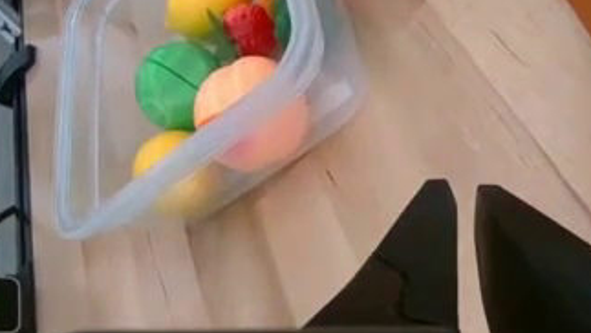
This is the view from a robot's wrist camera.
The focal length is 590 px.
point 432,322 range from camera: 5.9 cm
more distant of point 339,22 / point 438,37: point 339,22
distant one of point 465,32, point 156,53: point 156,53
point 79,167 distance to camera: 33.0 cm
point 498,324 distance from viewpoint: 8.3 cm
point 339,22 distance from point 156,53: 10.2 cm
straight-line distance point 498,324 to point 79,167: 28.4 cm
